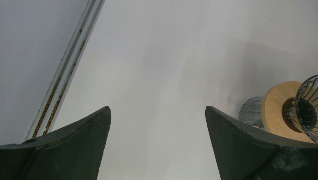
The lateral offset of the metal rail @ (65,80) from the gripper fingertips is 9.1 inches to the left.
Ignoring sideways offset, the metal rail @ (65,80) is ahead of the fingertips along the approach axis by 7.6 inches.
